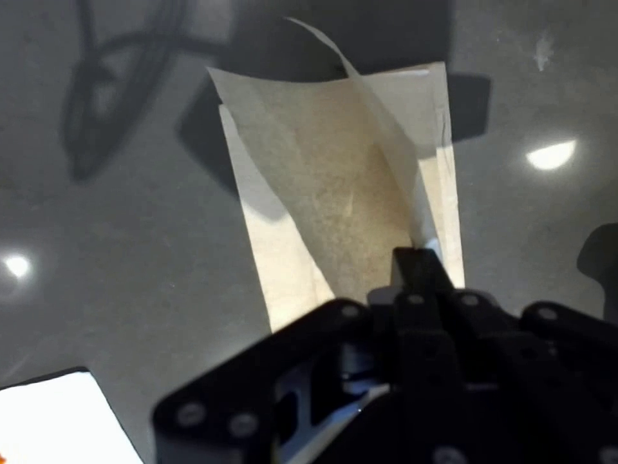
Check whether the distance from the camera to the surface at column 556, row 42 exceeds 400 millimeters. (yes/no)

no

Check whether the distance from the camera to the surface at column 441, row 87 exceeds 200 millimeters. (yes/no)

yes

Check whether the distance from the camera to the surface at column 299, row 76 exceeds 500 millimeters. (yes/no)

no

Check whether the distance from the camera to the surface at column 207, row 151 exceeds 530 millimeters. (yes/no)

no

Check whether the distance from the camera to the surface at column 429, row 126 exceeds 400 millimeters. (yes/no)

no

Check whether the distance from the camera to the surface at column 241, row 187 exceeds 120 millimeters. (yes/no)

yes

